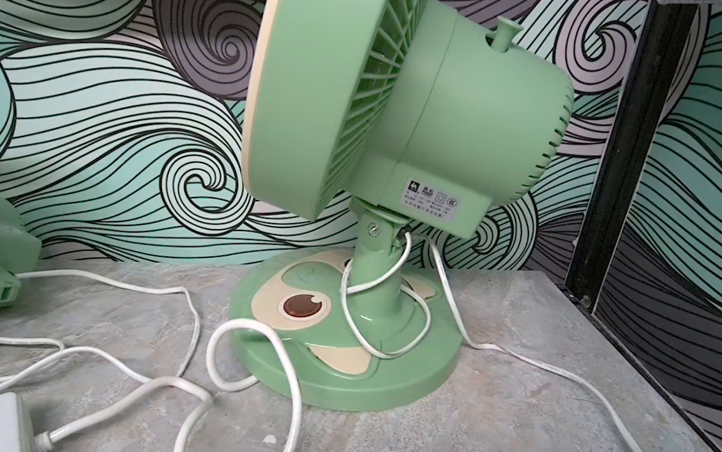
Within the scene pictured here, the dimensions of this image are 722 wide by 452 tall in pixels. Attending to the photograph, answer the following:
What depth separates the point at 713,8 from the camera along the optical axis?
1.419 feet

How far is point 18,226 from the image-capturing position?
40.3cm

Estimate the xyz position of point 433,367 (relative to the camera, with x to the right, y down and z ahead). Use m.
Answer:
(0.060, 0.111, 0.340)

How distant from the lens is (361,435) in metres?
0.296

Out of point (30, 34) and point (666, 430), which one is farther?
point (30, 34)

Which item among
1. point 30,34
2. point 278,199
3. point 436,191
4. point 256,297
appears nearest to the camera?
point 278,199

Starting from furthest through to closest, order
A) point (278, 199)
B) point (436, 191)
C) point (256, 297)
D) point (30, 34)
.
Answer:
point (30, 34) → point (256, 297) → point (436, 191) → point (278, 199)

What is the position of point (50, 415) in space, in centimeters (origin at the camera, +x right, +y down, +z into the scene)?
(-23.7, 13.5, 29.3)

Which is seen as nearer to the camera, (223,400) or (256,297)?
(223,400)

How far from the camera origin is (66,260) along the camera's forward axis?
0.516 metres

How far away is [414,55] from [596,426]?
28.8cm

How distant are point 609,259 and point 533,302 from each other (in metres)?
0.129

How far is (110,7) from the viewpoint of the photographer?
435 mm

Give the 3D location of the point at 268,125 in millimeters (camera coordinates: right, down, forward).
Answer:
(-47, -46, 213)

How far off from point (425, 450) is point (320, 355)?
0.339 ft

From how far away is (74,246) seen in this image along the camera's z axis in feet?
1.681

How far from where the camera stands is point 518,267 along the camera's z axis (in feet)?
1.865

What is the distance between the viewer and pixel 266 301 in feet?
1.257

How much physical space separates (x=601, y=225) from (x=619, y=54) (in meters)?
0.181

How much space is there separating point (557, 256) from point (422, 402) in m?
0.332

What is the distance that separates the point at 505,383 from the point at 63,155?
0.531 metres

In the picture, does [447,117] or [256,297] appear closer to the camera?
[447,117]

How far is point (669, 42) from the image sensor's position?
0.458 m
